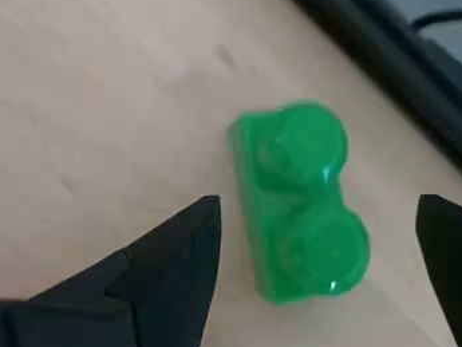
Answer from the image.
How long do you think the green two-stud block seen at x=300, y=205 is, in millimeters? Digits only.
51

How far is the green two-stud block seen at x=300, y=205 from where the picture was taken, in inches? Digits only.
4.9

